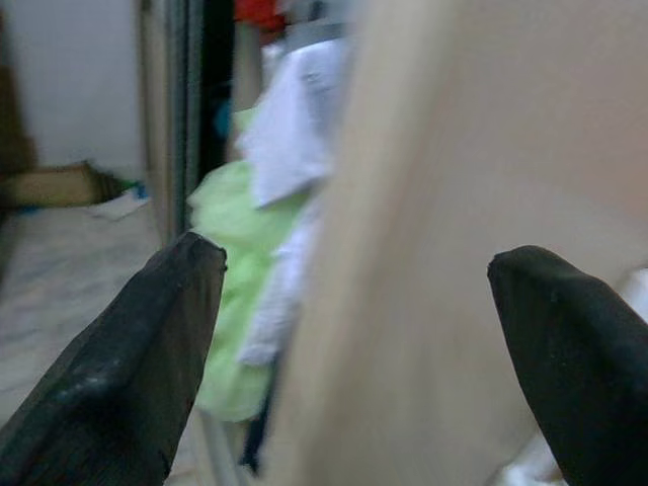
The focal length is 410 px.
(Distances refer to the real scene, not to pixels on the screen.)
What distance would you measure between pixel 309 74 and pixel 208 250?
486mm

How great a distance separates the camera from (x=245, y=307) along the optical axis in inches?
24.64

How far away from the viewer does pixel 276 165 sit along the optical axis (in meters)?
0.560

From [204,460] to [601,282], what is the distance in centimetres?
89.0

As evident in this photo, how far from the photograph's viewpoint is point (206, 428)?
0.843 meters

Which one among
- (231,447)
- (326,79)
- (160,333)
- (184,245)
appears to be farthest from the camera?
(231,447)

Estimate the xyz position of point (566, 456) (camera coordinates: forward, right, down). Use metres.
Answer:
(0.074, 0.044, 0.039)

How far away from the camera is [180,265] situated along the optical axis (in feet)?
0.256

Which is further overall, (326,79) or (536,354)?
(326,79)

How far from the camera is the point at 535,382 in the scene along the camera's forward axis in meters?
0.082

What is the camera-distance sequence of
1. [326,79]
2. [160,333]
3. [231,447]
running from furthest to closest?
1. [231,447]
2. [326,79]
3. [160,333]

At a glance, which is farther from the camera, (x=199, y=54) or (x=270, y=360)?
(x=199, y=54)

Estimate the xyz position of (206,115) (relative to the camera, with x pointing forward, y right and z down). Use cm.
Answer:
(91.5, -26.2, -27.8)

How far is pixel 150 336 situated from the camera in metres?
0.062

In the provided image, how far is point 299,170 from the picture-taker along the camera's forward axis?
54.0 centimetres

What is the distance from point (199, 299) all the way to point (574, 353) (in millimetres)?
69

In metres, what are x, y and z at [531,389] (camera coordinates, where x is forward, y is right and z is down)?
(0.084, 0.042, 0.030)

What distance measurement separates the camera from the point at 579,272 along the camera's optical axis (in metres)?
0.077

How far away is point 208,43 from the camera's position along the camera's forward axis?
0.836m

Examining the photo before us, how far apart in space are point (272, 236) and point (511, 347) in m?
0.517

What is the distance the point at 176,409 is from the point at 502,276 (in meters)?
0.073

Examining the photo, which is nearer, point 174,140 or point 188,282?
point 188,282
